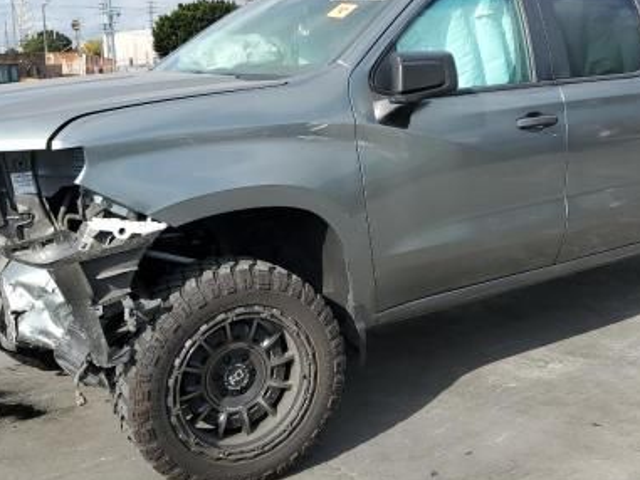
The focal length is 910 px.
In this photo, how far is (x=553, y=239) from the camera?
4225 millimetres

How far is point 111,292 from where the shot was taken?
3.10 metres

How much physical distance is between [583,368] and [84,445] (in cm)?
243

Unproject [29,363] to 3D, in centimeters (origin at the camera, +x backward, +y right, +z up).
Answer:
(-361, -113, -48)

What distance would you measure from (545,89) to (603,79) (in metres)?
0.47

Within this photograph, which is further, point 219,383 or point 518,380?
point 518,380

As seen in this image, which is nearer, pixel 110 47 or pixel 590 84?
pixel 590 84

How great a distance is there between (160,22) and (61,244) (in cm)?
3785

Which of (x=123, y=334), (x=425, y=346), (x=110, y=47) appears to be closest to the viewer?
(x=123, y=334)

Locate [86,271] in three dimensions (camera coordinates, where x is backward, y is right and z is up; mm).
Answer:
(-3044, -768, -102)

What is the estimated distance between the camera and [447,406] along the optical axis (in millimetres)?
4162

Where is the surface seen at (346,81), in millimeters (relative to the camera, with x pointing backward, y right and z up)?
(-3543, 106, 620)

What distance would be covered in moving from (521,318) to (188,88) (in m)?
2.83

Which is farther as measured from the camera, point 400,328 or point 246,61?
point 400,328

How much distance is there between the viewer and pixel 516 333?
5187 mm

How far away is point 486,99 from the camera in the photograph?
12.9 feet

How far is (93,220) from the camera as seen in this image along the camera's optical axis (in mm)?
3099

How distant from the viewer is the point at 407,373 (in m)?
4.63

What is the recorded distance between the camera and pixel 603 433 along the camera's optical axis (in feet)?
12.4

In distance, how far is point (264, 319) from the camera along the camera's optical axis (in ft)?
11.0

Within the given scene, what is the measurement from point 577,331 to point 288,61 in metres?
2.41

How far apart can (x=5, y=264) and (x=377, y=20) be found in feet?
5.68

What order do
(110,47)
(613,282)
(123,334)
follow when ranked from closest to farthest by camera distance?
(123,334)
(613,282)
(110,47)
